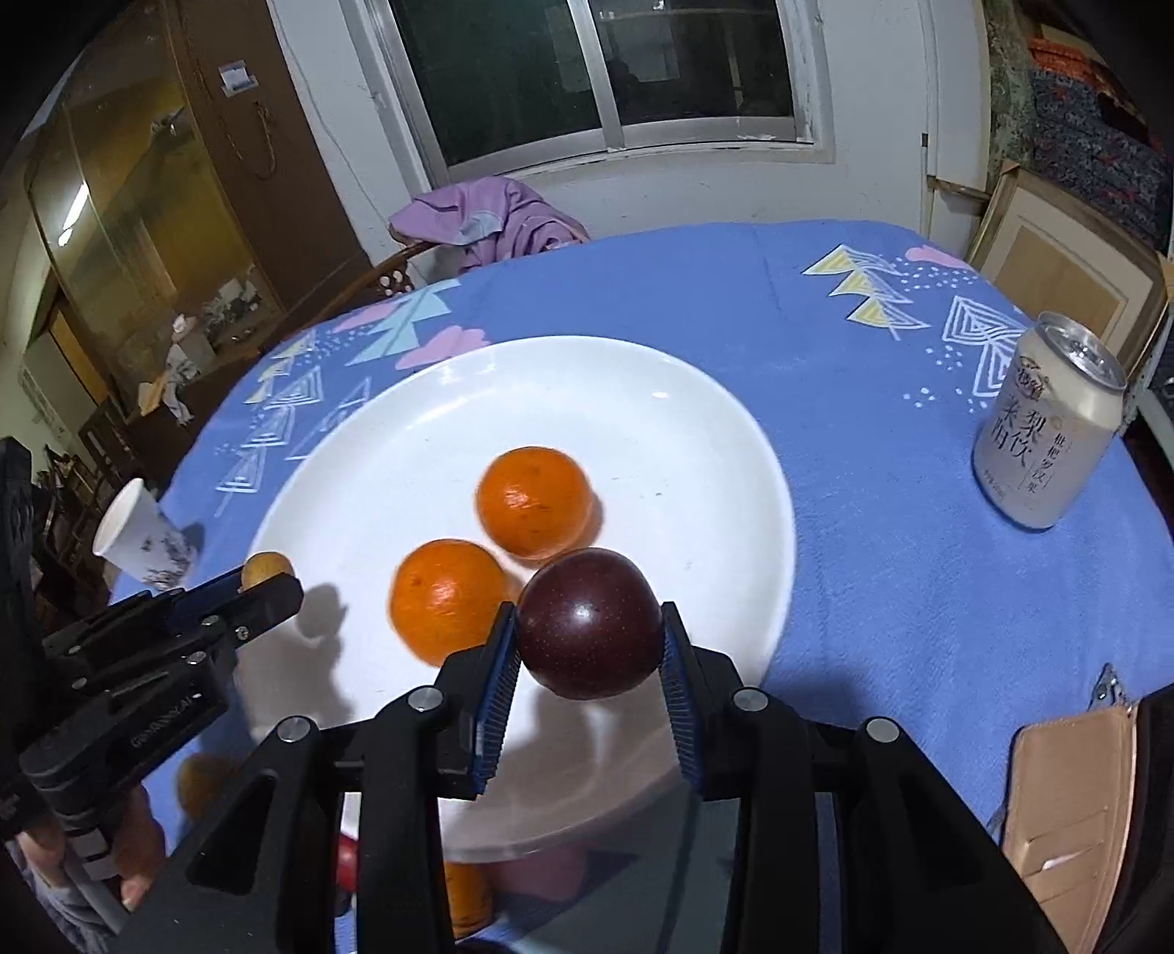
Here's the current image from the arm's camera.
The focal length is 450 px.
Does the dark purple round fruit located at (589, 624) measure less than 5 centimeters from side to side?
yes
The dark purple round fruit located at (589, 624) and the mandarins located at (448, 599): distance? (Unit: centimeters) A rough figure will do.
6 centimeters or so.
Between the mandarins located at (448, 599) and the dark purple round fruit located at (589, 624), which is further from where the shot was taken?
The farther one is the mandarins.
